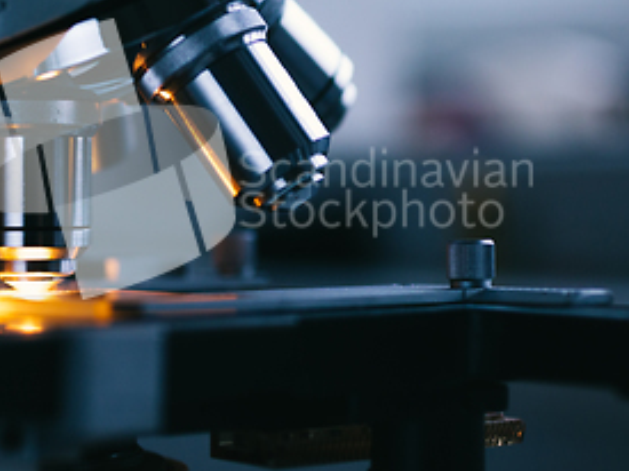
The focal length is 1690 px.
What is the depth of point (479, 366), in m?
0.314
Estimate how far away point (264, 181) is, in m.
0.317
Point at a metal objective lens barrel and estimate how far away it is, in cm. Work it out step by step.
Pixel: (241, 104)
Edges: (181, 35), (309, 195)
Size in pixels = sqrt((309 - 181)**2 + (195 - 35)**2) = 205 px
Physical size ~ 3.9 cm
Depth = focal length * physical size / size in pixels = 1690 * 3.9 / 205 = 32.2 cm
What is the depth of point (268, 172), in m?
0.317
